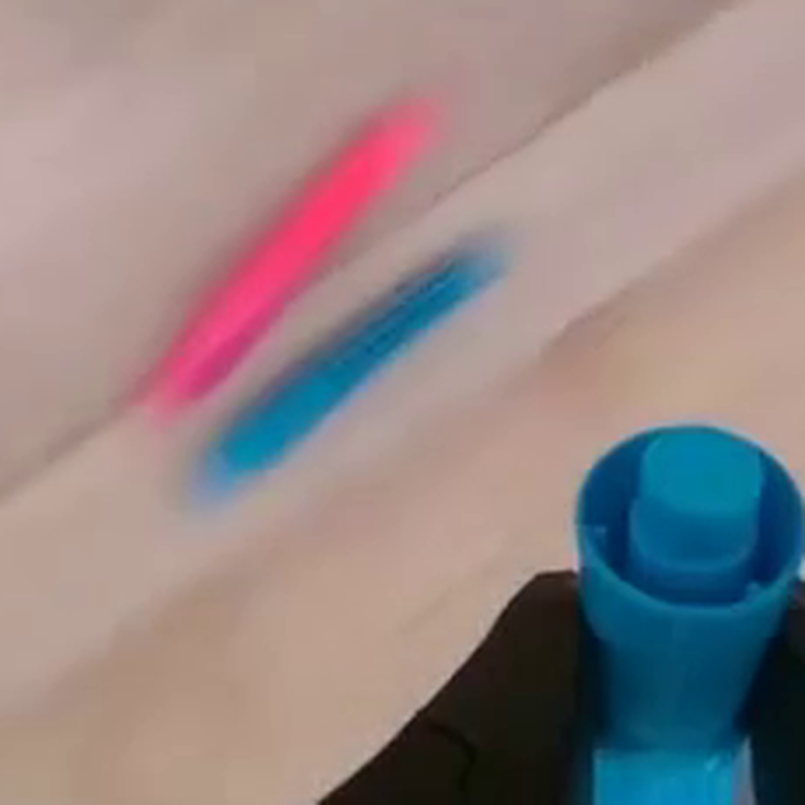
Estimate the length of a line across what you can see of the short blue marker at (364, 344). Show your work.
Actual size: about 8.7 cm
Edges: (200, 483), (481, 246)
Size in the image = sqrt((481 - 200)^2 + (483 - 246)^2) = 368 px
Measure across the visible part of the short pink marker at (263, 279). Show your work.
Actual size: about 8.9 cm
Edges: (159, 400), (418, 101)
Size in the image = sqrt((418 - 159)^2 + (400 - 101)^2) = 396 px
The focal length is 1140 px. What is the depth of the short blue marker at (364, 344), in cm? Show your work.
Depth = focal length * actual size / size in the image = 1140 * 8.7 / 368 = 27.0 cm
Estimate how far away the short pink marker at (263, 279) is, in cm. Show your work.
Depth = focal length * actual size / size in the image = 1140 * 8.9 / 396 = 25.6 cm
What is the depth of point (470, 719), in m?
0.074
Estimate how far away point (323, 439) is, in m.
0.279
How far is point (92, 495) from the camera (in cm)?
26.7
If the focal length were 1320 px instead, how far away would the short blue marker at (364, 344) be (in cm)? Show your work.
Depth = focal length * actual size / size in the image = 1320 * 8.7 / 368 = 31.2 cm
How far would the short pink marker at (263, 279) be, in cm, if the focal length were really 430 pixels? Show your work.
Depth = focal length * actual size / size in the image = 430 * 8.9 / 396 = 9.7 cm
